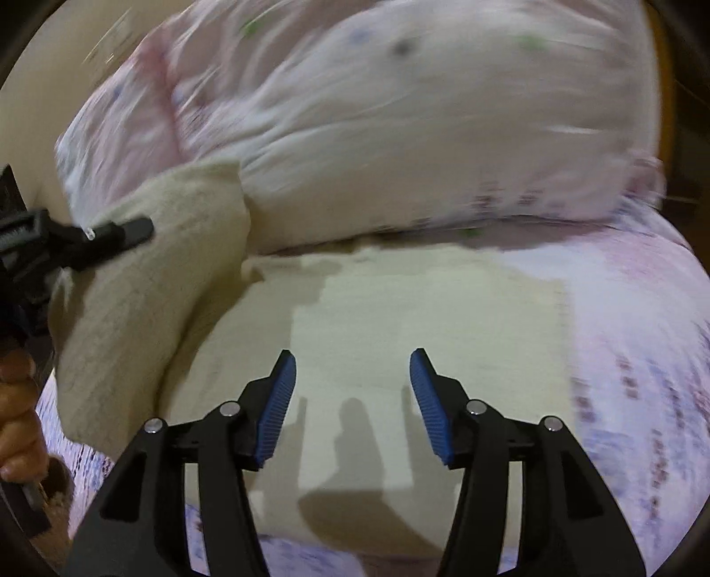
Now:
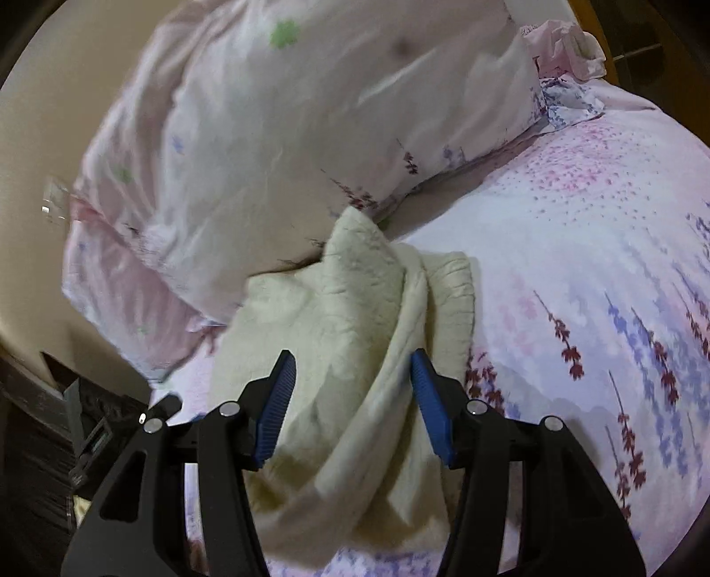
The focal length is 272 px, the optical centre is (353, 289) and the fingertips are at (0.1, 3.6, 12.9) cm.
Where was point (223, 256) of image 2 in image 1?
[317, 174]
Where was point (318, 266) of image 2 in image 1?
[417, 247]
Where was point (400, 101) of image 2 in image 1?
[560, 147]
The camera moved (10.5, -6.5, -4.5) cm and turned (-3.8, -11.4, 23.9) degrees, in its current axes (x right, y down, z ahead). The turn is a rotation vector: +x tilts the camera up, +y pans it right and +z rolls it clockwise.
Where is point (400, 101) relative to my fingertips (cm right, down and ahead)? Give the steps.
In image 1: (560, 147)
Lens distortion: too large to triangulate
Estimated depth ≈ 15.5 cm
Right of the camera ≈ 3.3 cm
Down from the camera ≈ -13.1 cm
Offset = (right, down, depth) - fingertips = (3.3, -13.1, 15.5) - (0.1, 3.6, 12.9) = (3.2, -16.7, 2.6) cm
Between the fingers? no
